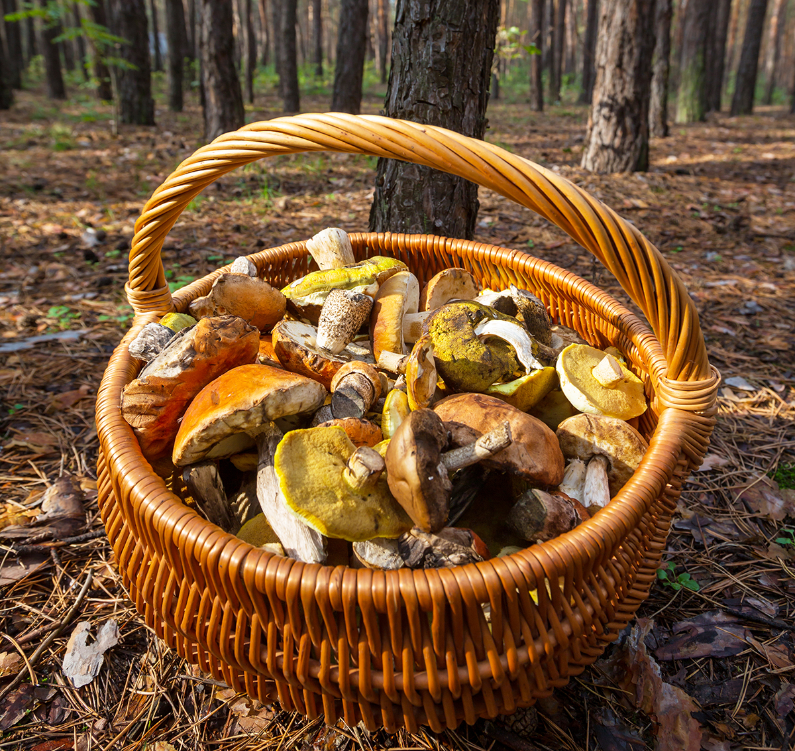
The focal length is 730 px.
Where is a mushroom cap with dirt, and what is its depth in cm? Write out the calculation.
Pixel: (335, 487)
Edge pixels: (281, 441), (397, 536)
Size in the image = sqrt((397 - 281)^2 + (536 - 441)^2) = 150 px
Real size: about 8.8 cm
Distance from the camera = focal length * real size / size in the image = 730 * 8.8 / 150 = 42.8 cm
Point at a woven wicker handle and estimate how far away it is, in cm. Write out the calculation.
Pixel: (456, 162)
Edge pixels: (182, 166), (675, 273)
Size in the image = sqrt((675 - 182)^2 + (273 - 166)^2) = 504 px
Real size: about 31.8 cm
Distance from the camera = focal length * real size / size in the image = 730 * 31.8 / 504 = 46.1 cm
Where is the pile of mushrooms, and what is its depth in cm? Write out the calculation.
Pixel: (383, 415)
Edge pixels: (124, 388), (645, 443)
Size in the image = sqrt((645 - 124)^2 + (443 - 388)^2) = 524 px
Real size: about 35.3 cm
Distance from the camera = focal length * real size / size in the image = 730 * 35.3 / 524 = 49.2 cm
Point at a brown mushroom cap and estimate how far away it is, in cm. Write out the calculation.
Pixel: (241, 409)
Edge pixels: (174, 442), (309, 378)
Size in the image = sqrt((309 - 174)^2 + (442 - 378)^2) = 149 px
Real size: about 9.4 cm
Distance from the camera = focal length * real size / size in the image = 730 * 9.4 / 149 = 46.1 cm
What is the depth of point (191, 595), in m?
0.41
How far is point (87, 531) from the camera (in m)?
0.61
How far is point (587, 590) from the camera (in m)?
0.41
